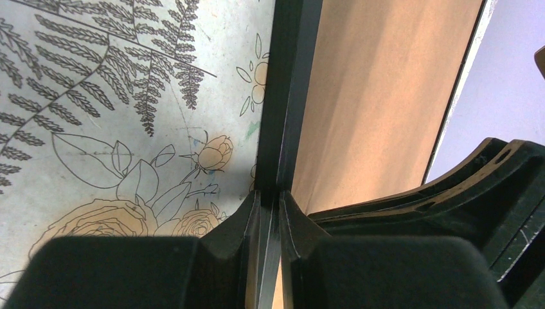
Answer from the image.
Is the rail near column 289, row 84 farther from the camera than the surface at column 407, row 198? no
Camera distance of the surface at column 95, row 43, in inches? 3.1 in
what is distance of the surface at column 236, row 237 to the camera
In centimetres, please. 8.0 cm
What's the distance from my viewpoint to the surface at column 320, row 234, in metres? 0.085 m
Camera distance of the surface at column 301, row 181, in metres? 0.183 m
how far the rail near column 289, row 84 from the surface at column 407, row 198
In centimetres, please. 9.0 cm
